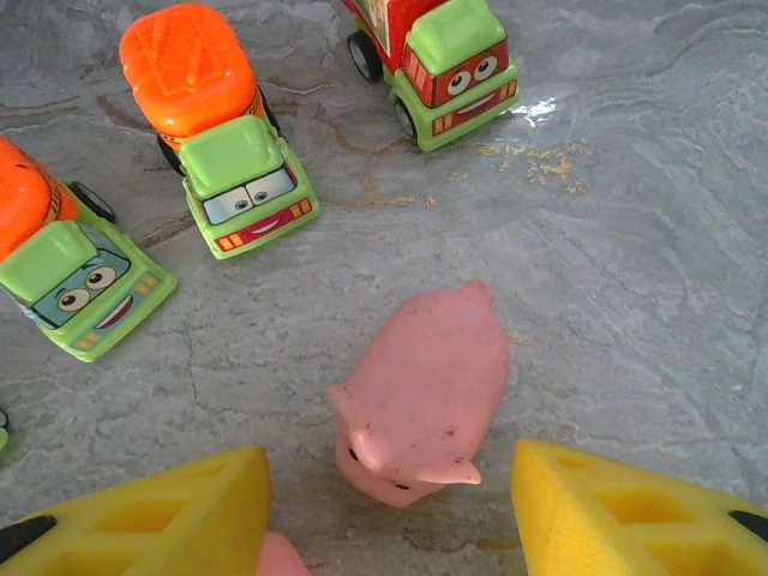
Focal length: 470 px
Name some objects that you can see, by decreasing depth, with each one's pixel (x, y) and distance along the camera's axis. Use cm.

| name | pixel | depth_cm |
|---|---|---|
| green orange toy truck | [449, 70] | 10.4 |
| green orange toy truck | [65, 262] | 9.9 |
| green orange toy truck | [187, 71] | 9.6 |
| pink toy pig | [414, 412] | 8.9 |

